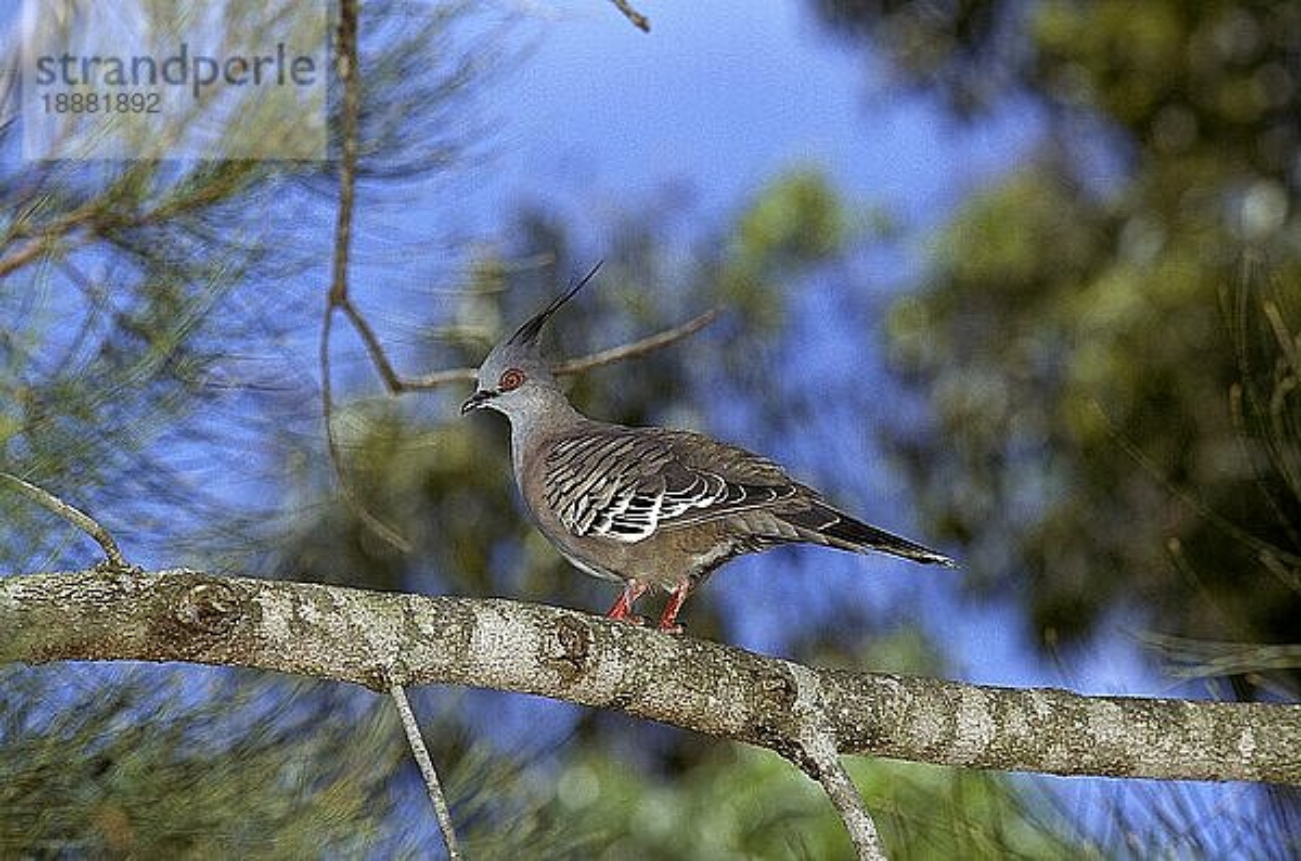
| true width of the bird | 0.12 meters |
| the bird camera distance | 1.73 meters |
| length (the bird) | 0.31 meters |
